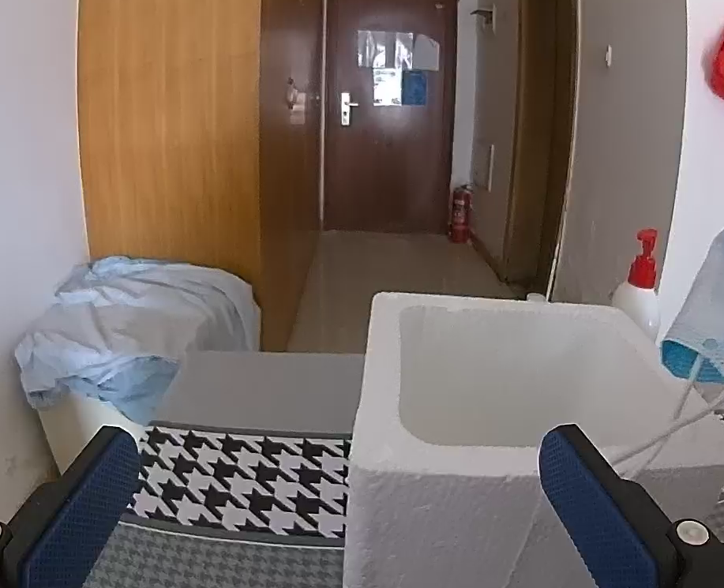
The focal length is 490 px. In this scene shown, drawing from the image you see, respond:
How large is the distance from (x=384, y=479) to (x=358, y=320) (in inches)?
88.77

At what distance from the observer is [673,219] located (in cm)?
128.6

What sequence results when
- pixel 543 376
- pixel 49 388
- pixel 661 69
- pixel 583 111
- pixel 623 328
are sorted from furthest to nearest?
pixel 583 111
pixel 661 69
pixel 49 388
pixel 543 376
pixel 623 328

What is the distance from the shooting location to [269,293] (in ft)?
5.232

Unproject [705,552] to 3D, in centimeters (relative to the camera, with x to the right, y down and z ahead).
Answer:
(5.8, 4.3, 5.8)

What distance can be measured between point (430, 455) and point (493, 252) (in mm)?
3185

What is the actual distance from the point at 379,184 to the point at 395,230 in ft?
1.357

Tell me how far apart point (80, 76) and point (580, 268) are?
203.6cm

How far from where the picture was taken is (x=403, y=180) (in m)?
3.840

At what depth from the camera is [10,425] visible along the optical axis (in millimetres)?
981

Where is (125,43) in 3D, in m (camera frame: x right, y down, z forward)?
(-0.688, -0.740, 1.173)

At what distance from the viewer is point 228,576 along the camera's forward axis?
0.278 meters

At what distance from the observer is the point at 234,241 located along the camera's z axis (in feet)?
4.647

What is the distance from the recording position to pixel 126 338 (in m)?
1.058

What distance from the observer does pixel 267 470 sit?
1.261 ft

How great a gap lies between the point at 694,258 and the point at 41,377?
1.925 metres

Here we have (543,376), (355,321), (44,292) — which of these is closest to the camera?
(543,376)

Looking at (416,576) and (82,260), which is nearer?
(416,576)

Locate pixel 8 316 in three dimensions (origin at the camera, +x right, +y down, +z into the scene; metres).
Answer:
(-0.886, 0.061, 0.987)

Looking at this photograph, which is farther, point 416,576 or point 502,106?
point 502,106

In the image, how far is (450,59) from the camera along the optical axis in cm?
348.8

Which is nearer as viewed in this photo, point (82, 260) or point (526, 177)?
point (82, 260)

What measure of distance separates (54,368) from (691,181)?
73.18 inches
